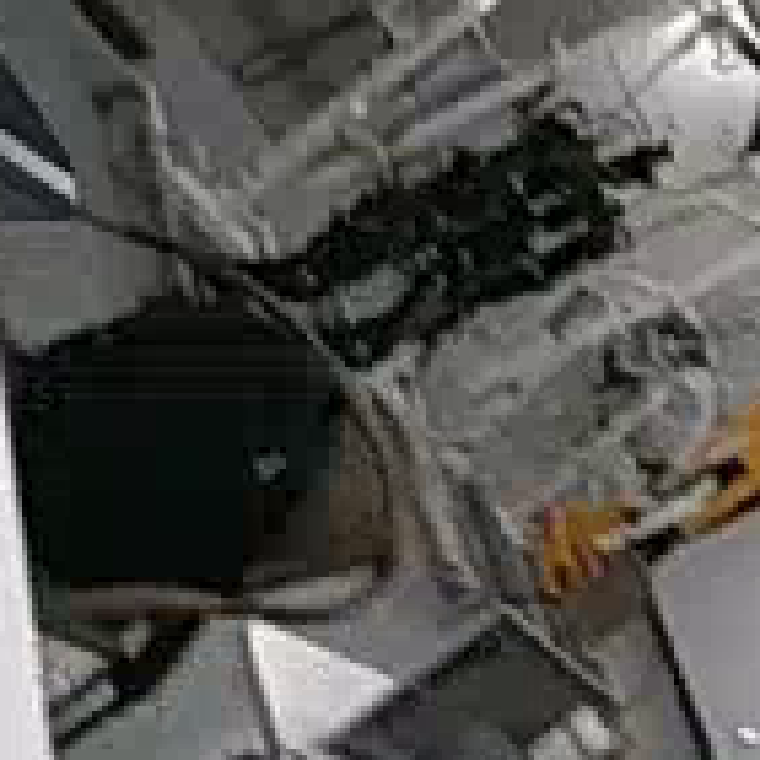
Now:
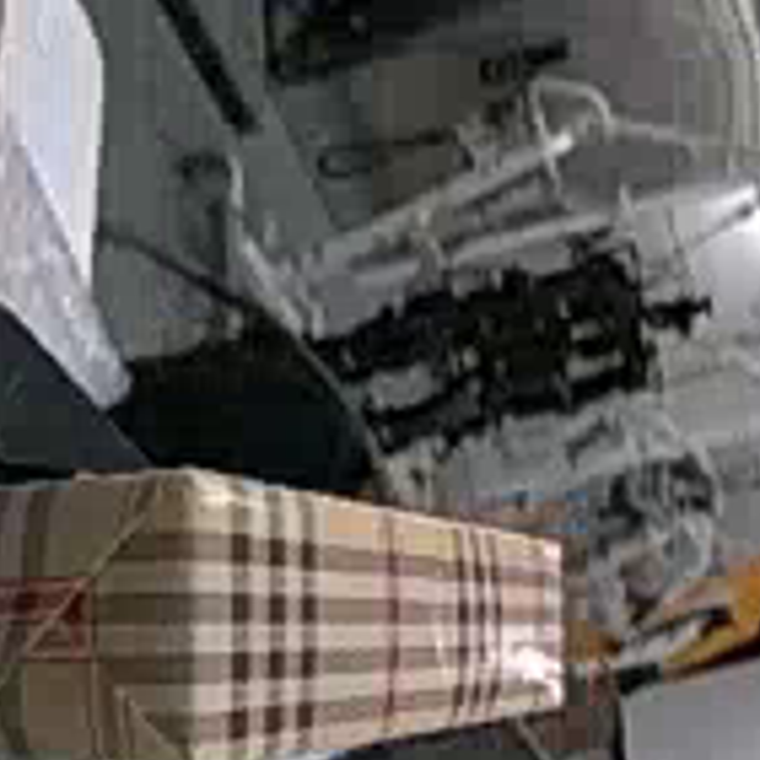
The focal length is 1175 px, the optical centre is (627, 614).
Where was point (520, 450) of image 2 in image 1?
[502, 335]
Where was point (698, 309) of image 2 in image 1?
[656, 155]
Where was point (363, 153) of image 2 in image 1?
[278, 54]
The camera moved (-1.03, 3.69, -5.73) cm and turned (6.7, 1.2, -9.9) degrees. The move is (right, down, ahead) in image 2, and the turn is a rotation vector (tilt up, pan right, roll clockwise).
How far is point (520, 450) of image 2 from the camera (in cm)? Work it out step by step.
In image 1: (502, 335)
Lens distortion: small
Corrected for the turn = (502, 335) rotated by (-6.7, -1.2, 9.9) degrees = (517, 457)
Parallax in y = 457 − 450 = 7 px, too small to triangulate
Depth by eye ≈ 518.3 cm
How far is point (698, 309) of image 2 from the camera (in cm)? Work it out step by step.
In image 1: (656, 155)
Lens distortion: small
Corrected for the turn = (656, 155) rotated by (-6.7, -1.2, 9.9) degrees = (695, 316)
Parallax in y = 316 − 309 = 7 px, too small to triangulate
Depth by eye ≈ 325.6 cm
